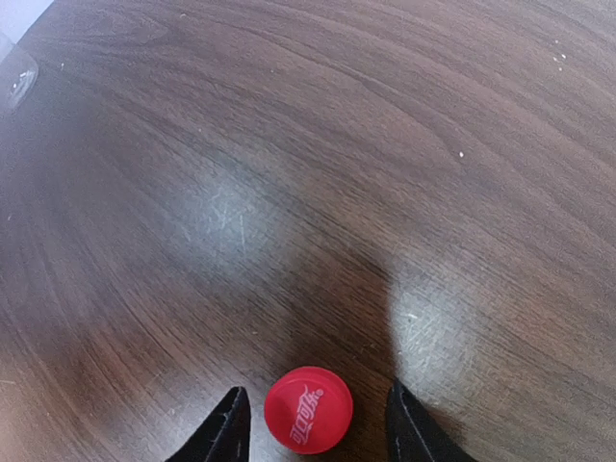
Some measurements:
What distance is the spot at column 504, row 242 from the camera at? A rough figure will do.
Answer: The depth is 11 centimetres.
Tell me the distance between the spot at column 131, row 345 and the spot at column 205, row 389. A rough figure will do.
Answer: They're about 4 centimetres apart.
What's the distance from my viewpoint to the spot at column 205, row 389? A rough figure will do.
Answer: Somewhere near 11 centimetres.
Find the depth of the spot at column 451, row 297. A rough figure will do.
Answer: I'd say 11 centimetres.
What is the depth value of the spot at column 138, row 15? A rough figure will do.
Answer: Roughly 21 centimetres from the viewpoint.
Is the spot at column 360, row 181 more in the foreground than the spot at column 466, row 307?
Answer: no
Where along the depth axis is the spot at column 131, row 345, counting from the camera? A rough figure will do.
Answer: Roughly 13 centimetres from the viewpoint.
